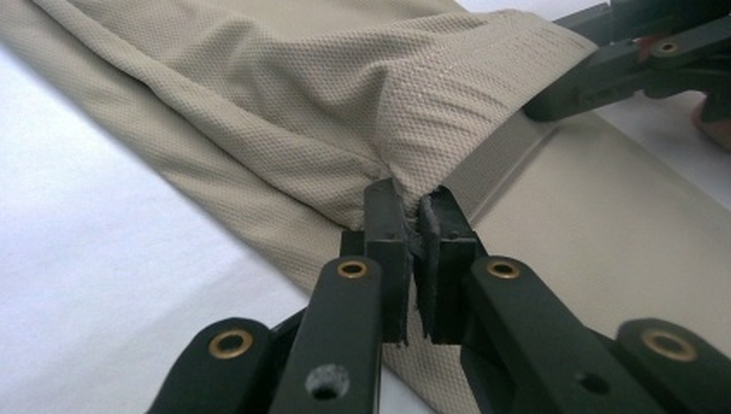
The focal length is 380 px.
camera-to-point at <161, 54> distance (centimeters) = 15.3
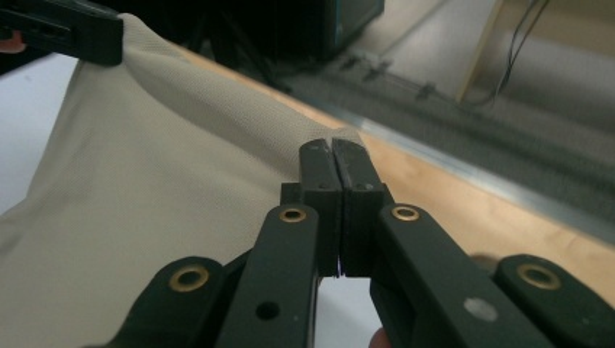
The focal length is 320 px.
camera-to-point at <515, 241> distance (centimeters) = 25.4
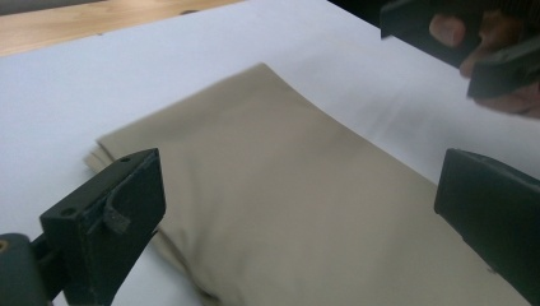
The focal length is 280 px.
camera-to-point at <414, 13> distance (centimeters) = 21.6
